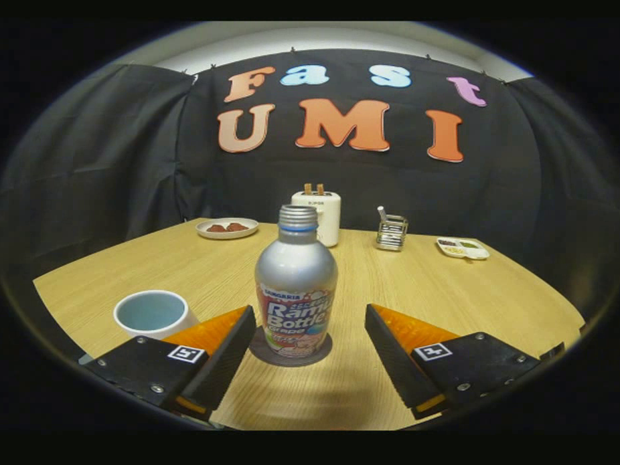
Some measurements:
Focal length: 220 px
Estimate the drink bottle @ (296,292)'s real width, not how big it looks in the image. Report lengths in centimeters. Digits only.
6.3
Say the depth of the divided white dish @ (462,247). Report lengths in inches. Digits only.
19.5
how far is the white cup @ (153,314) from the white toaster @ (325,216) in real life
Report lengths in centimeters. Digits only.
47.1
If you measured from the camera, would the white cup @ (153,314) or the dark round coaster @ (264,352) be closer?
white cup
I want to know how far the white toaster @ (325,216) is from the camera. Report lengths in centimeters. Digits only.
56.0
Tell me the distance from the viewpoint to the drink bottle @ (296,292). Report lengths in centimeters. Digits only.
15.2
